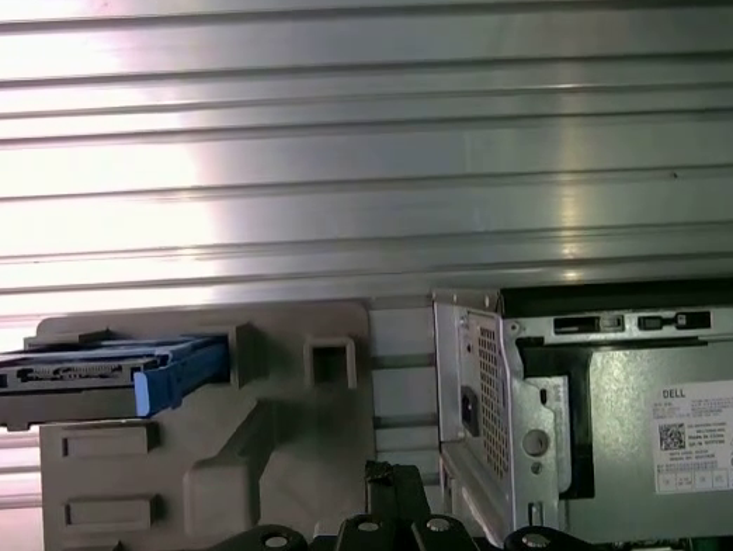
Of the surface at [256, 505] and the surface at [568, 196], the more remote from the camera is the surface at [568, 196].
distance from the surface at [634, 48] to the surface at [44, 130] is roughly 41 cm
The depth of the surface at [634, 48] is 38 cm.
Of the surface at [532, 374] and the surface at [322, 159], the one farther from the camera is the surface at [322, 159].
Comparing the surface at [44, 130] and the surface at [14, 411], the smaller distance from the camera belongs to the surface at [14, 411].
